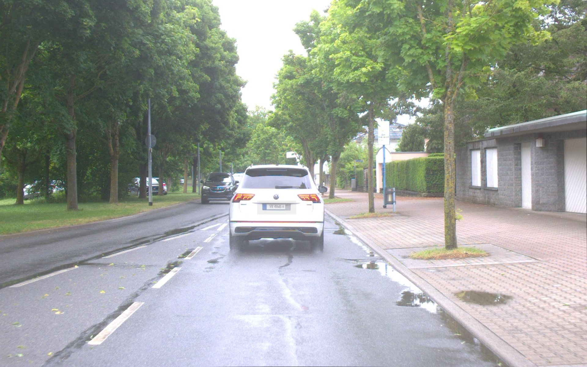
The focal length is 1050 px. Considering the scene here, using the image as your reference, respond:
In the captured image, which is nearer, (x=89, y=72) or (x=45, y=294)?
(x=45, y=294)

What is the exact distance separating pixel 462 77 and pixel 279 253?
4.56 m

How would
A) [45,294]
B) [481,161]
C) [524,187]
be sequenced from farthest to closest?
[481,161] → [524,187] → [45,294]

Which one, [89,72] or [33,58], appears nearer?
[33,58]

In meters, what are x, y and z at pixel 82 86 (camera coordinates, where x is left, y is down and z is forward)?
(7.65, -3.40, 38.38)

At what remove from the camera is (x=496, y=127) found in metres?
40.2

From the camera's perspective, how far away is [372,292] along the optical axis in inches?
503

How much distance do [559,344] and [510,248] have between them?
9876 mm

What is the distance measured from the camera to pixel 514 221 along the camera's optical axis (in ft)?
87.3

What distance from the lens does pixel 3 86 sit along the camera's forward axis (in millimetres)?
28759

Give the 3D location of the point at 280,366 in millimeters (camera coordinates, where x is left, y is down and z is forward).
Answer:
(88, 1454, 8228)

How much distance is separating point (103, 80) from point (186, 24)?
6.43 m

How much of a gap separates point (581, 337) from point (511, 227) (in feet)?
50.1

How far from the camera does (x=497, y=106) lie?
1575 inches

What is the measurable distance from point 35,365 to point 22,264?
29.1 ft

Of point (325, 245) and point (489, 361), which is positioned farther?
point (325, 245)

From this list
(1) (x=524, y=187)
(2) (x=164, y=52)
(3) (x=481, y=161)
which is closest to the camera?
(1) (x=524, y=187)

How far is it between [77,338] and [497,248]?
37.1 ft

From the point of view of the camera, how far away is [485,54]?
17213 mm

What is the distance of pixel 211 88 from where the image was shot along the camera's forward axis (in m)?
60.0

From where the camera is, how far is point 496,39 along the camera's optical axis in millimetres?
17023

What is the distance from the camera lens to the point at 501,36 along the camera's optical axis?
17.0 m

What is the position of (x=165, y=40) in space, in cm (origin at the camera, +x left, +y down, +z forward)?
(438, -480, 3638)
